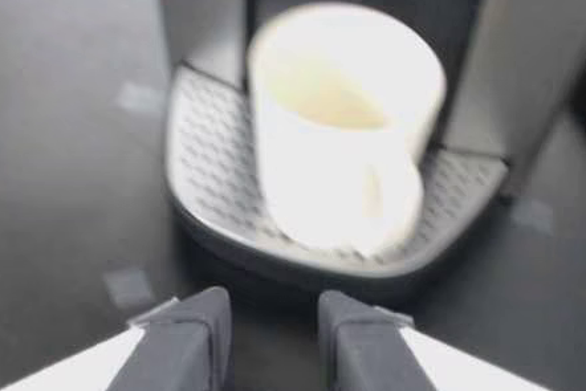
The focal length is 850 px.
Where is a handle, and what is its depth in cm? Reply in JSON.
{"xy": [387, 222], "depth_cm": 35.5}
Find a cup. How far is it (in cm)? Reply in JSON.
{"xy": [346, 82], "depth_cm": 38.5}
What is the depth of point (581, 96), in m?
0.521
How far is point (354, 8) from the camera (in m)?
0.399
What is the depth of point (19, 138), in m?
0.477
